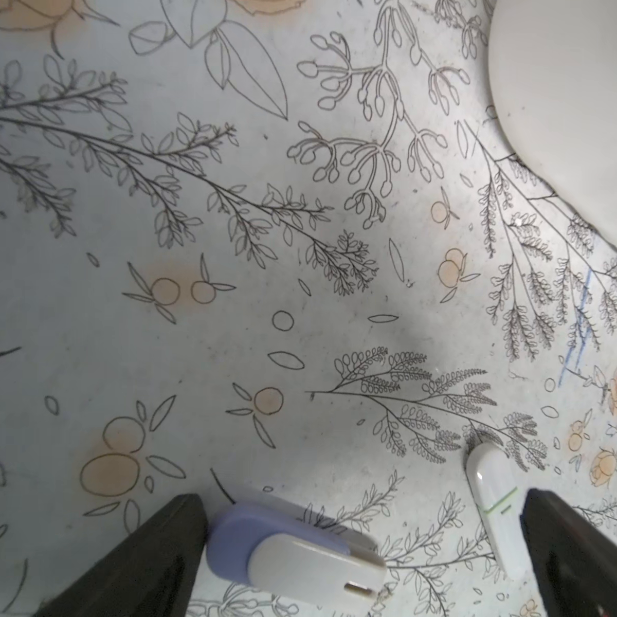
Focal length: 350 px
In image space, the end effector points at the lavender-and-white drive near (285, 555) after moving down.
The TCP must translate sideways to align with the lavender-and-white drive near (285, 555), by two centimetres to the left.
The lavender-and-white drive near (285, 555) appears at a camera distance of ten centimetres.
